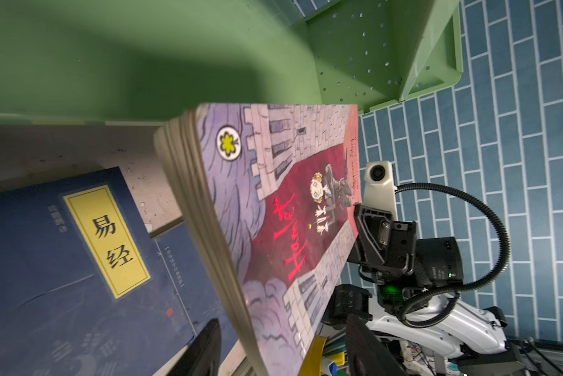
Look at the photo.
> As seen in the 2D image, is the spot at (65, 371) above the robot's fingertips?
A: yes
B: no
B
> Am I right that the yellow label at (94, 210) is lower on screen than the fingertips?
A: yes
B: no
B
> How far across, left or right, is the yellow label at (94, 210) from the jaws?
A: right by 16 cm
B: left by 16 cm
B
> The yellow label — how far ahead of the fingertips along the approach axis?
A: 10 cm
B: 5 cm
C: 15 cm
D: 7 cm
A
